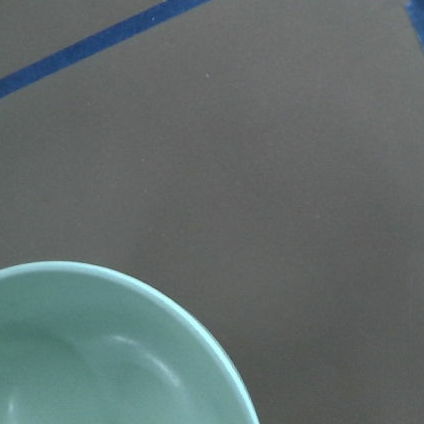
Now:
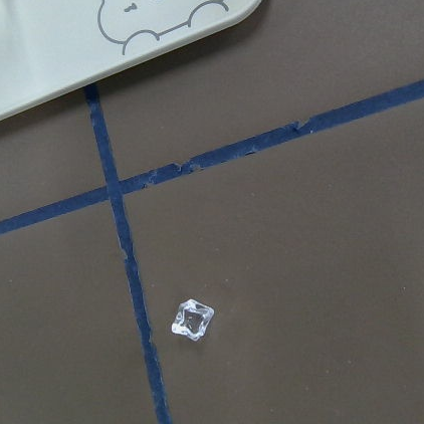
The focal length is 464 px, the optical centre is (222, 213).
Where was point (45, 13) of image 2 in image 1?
out of view
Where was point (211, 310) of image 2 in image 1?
out of view
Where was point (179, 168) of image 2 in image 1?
out of view
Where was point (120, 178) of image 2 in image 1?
out of view
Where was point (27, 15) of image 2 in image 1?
out of view
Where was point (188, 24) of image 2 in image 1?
out of view
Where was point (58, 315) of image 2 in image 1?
[301, 108]
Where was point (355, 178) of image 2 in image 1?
out of view
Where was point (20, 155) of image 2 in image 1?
out of view
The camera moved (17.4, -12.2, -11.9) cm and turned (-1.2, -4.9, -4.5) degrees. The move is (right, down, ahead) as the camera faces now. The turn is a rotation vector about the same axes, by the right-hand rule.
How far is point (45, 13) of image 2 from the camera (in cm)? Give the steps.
Same point in image 1: out of view, so can't triangulate
Depth by eye ≈ 34.2 cm
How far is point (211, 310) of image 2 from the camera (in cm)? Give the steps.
Same point in image 1: out of view, so can't triangulate
Depth by eye ≈ 29.5 cm
